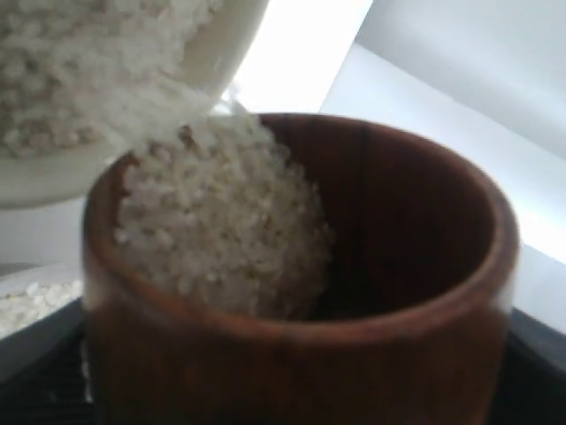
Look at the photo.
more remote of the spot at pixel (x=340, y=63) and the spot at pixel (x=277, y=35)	The spot at pixel (x=340, y=63)
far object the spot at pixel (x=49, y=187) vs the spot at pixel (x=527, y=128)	The spot at pixel (x=527, y=128)
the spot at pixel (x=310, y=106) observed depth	350 millimetres
